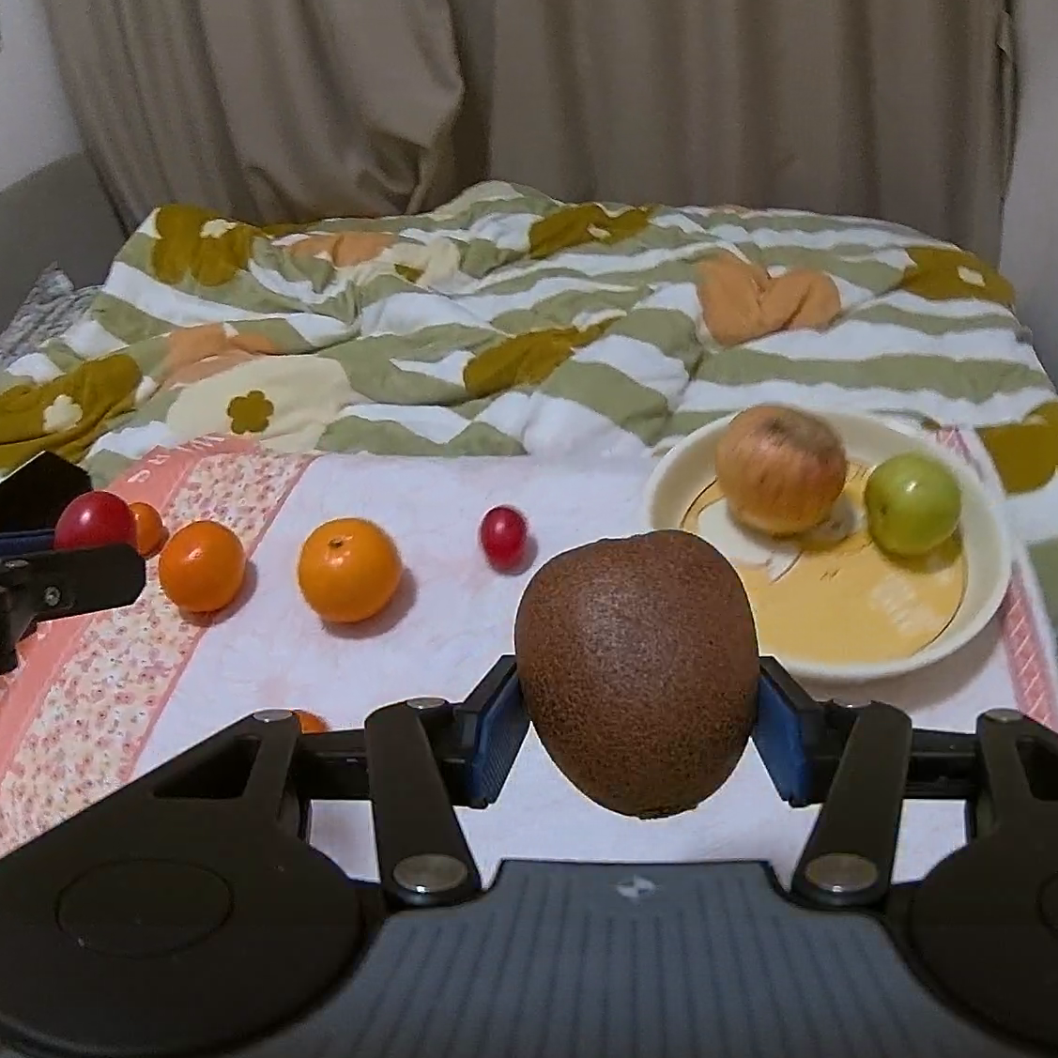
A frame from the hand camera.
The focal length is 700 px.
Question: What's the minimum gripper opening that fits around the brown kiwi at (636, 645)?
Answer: 4.3 centimeters

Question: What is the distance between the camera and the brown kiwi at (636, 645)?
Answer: 11.7 centimeters

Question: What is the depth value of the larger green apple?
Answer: 34.9 centimeters

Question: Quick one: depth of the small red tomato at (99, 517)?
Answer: 16.2 centimeters

